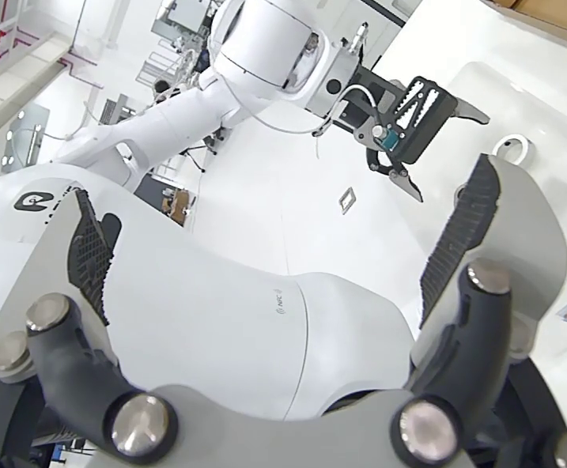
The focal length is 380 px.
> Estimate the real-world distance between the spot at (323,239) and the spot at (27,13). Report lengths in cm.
558.5 centimetres
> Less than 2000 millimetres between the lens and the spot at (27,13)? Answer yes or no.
no
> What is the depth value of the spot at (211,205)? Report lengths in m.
4.106 metres
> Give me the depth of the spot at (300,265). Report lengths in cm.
216.9 centimetres
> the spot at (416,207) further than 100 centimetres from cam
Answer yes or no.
no
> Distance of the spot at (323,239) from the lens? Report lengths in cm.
202.4 centimetres
